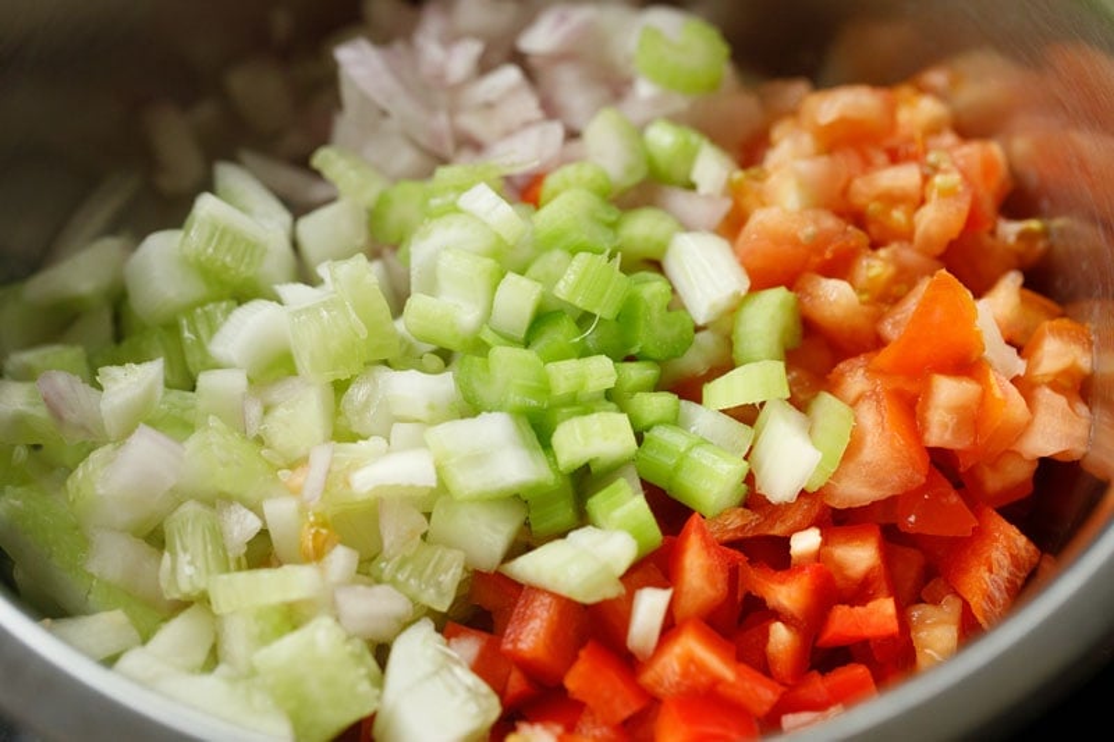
- camera distance: the diced tomato at [795, 245] less than pixel [536, 54]?
= Yep.
- What's the z-distance of pixel [663, 499] from the camera in cm? Number only.
= 23.4
- is the camera less than 12 cm away from pixel [361, 362]
= Nope.
- The pale green celery stalk piece at [577, 564] is how far from the camera in cm? Number only.
= 21.2
